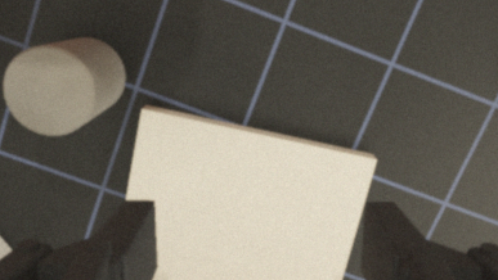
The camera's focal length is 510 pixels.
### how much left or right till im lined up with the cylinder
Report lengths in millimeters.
62 mm to the left.

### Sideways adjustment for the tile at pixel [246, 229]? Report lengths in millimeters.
Roughly 5 mm to the left.

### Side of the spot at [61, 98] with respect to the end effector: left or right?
That's left.

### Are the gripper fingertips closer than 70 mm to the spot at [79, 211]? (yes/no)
No

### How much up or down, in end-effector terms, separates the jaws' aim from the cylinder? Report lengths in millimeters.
Should be 42 mm up.

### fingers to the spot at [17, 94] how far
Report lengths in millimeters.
It measures 88 mm.

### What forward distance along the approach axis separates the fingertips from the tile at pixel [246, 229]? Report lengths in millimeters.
Around 50 mm to go.

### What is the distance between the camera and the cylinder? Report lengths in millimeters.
That's 160 mm.

